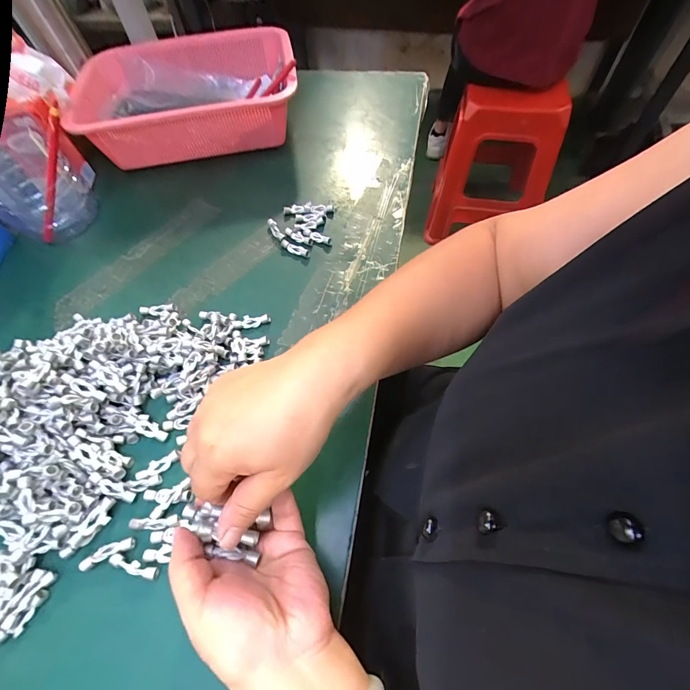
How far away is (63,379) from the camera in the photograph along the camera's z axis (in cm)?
31.4

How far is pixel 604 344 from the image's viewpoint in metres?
0.160

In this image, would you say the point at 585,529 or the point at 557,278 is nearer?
the point at 585,529

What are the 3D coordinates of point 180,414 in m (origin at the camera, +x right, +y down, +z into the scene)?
(-0.148, 0.063, 0.329)

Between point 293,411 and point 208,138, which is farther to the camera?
point 208,138

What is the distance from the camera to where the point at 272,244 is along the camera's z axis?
0.440 metres

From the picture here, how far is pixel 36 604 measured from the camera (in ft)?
0.870

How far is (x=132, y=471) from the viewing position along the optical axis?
0.312 meters

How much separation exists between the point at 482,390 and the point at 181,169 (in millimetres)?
525

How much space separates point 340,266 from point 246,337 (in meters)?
0.133

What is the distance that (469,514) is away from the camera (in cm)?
16.7

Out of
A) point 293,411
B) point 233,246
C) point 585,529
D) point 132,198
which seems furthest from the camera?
point 132,198

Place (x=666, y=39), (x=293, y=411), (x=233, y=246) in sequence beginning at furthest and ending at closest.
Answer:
(x=666, y=39), (x=233, y=246), (x=293, y=411)

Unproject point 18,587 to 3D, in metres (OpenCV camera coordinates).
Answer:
(-0.238, 0.177, 0.267)

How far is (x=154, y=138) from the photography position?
48.5cm

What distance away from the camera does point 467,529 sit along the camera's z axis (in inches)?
6.53

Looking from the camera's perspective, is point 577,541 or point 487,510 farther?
point 487,510

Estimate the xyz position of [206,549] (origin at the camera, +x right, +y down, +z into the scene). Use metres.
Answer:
(-0.090, 0.133, 0.238)

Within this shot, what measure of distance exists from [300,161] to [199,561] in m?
0.489

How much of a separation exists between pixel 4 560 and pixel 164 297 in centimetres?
25.9

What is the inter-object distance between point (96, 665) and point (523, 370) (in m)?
0.336

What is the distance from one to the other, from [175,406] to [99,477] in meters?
0.077

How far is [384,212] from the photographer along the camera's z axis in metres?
0.459
